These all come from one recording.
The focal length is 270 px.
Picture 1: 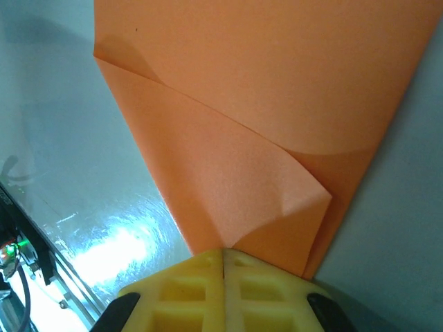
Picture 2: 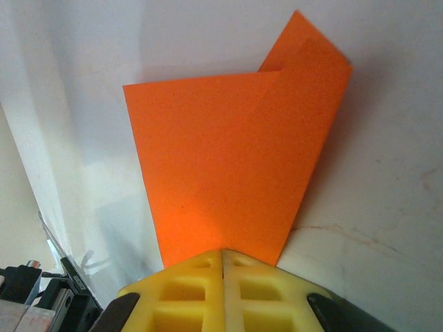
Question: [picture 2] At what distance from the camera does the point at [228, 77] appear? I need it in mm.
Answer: 66

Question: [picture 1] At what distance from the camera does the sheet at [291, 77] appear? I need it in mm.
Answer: 59

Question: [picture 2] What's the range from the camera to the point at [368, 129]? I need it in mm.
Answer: 49

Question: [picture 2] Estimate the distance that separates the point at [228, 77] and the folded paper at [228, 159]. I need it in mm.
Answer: 22

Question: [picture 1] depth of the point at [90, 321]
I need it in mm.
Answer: 255

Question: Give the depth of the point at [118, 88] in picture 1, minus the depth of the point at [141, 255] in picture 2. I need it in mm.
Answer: -64

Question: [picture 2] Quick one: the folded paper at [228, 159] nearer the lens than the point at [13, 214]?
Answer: yes

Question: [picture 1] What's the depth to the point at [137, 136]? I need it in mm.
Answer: 103

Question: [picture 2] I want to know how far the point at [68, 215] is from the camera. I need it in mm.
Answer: 326

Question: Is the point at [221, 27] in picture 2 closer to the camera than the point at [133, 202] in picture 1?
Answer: yes

